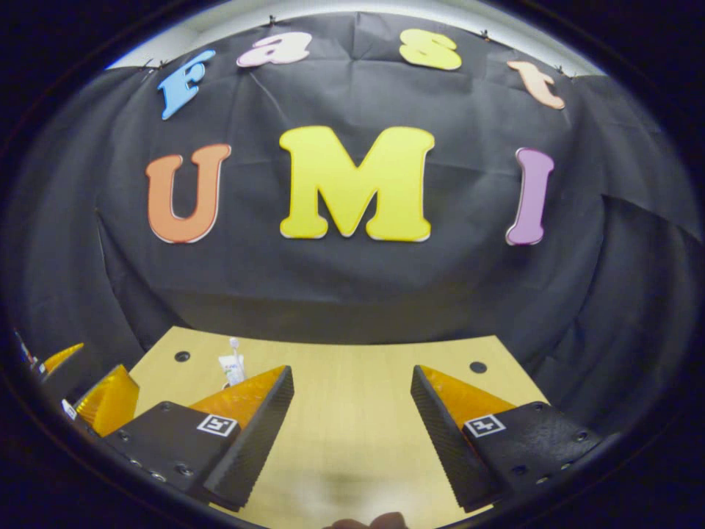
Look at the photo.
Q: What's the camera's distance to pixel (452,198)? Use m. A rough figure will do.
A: 0.51 m or so.
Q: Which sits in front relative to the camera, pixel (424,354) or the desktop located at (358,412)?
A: The desktop located at (358,412) is nearer.
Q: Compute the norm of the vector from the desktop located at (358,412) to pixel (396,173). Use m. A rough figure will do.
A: I get 0.57 m.
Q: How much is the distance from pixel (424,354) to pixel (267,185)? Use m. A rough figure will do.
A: roughly 0.64 m
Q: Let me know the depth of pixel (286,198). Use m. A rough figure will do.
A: Roughly 0.52 m from the viewpoint.
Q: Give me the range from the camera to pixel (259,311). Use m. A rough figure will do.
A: Approximately 0.63 m.
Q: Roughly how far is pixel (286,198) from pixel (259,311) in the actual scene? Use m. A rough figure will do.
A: About 0.35 m.
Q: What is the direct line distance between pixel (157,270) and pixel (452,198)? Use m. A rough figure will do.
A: About 0.86 m.
